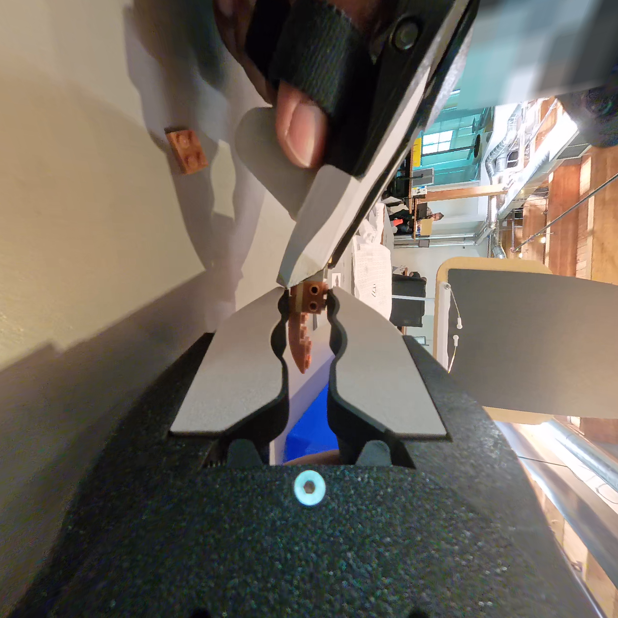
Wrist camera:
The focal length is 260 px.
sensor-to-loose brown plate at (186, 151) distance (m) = 0.12
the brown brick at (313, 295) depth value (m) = 0.13
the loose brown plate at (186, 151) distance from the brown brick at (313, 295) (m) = 0.09
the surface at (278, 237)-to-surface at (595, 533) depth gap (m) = 2.30
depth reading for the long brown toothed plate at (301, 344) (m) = 0.13
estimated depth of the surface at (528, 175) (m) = 4.22
